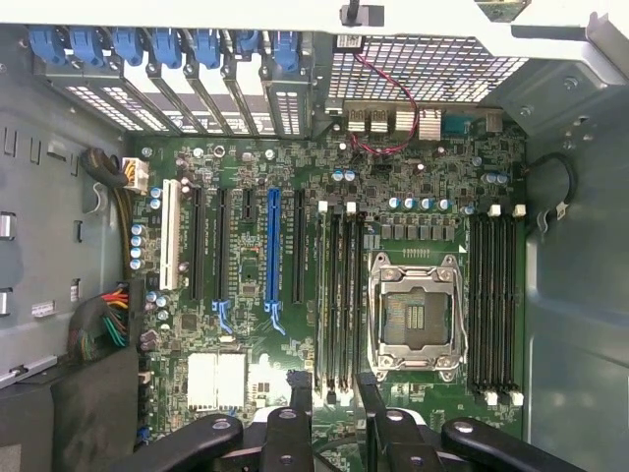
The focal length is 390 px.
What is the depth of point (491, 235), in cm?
32.0
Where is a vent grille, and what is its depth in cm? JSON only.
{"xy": [442, 69], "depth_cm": 23.6}
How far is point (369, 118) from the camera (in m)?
0.313
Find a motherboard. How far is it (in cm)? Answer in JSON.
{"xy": [319, 258], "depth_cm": 31.8}
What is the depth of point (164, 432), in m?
0.313
